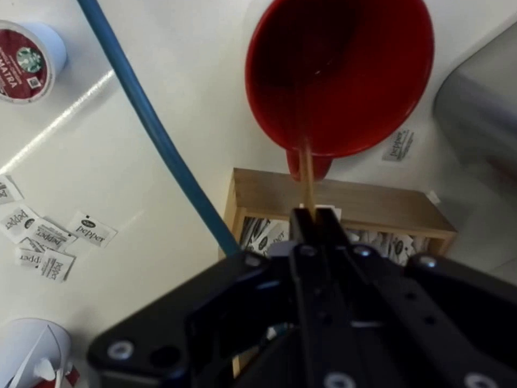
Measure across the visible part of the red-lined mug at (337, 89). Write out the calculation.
Physical size ≈ 8.9 cm
Opposite edges: (245, 89), (424, 89)
Size in the image = 424 - 245 = 179 px
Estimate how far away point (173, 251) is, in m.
0.378
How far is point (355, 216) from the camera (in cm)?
30.2
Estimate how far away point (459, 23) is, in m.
0.285
